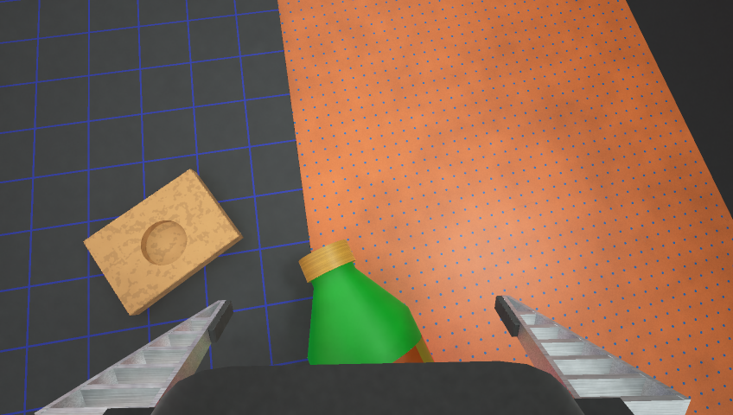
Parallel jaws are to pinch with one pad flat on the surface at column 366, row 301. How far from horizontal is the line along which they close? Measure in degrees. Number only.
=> 50
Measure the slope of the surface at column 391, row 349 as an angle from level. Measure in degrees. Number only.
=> 22
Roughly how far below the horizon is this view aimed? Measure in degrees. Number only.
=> 78
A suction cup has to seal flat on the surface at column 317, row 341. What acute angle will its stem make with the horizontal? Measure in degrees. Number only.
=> 35
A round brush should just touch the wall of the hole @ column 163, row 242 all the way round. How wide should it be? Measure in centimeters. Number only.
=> 3
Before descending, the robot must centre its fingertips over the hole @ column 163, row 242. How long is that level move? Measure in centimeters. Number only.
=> 13
